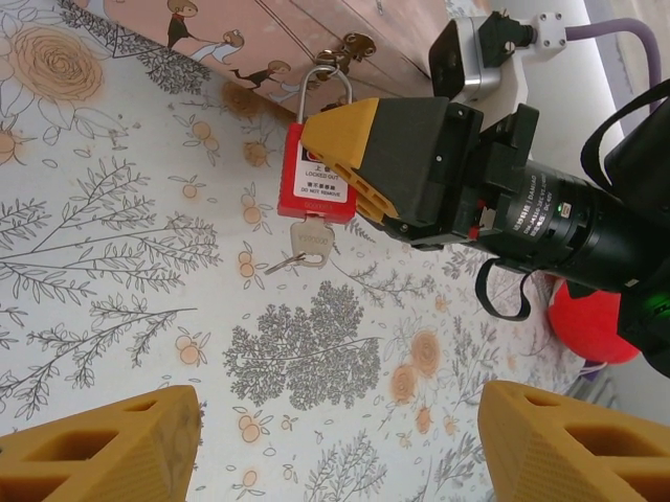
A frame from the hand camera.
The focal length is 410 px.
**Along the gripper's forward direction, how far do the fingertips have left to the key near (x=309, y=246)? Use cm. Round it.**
~12cm.

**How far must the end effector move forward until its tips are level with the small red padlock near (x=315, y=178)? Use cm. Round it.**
~13cm.

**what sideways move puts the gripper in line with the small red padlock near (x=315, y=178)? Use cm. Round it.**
1cm left.

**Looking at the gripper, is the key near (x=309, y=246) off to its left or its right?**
Left.

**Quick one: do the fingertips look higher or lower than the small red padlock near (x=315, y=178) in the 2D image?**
Lower.

